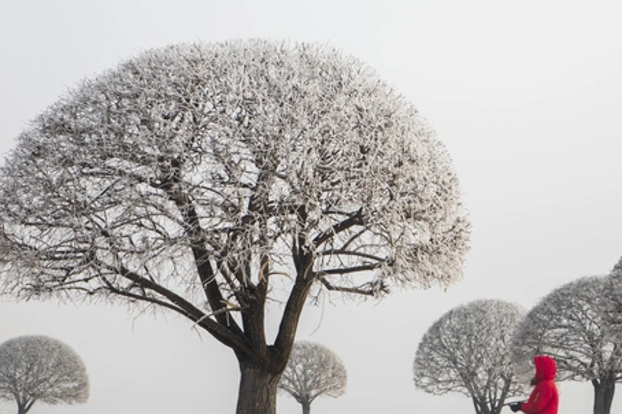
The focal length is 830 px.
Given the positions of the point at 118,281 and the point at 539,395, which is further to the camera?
the point at 539,395

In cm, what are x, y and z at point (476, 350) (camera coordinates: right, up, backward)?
(688, -595, -3475)

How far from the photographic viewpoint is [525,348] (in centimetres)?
3095

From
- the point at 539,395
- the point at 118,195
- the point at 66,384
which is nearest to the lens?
the point at 118,195

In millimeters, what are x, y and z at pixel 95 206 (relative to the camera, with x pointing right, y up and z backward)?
(-3825, 17, -14713)

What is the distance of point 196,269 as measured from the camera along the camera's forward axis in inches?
596

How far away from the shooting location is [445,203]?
52.7 feet

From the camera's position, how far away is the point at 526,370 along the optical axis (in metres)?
31.7

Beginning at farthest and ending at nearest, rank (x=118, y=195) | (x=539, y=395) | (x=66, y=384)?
(x=66, y=384)
(x=539, y=395)
(x=118, y=195)

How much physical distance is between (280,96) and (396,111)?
7.91ft

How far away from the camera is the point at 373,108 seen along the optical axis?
15206 mm

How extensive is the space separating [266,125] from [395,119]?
2.60 m

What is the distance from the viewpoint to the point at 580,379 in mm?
29819

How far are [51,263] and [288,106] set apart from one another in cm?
543

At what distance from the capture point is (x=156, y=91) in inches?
580

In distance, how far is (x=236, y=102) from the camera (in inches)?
578

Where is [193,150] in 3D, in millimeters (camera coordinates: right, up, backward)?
(-2045, 996, -14419)

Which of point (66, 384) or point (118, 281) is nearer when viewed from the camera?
point (118, 281)

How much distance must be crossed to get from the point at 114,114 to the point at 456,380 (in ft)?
80.0

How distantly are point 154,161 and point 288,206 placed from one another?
2.47m

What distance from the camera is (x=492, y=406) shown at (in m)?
35.4

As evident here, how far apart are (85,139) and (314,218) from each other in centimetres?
439

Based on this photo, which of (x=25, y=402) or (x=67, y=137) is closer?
(x=67, y=137)
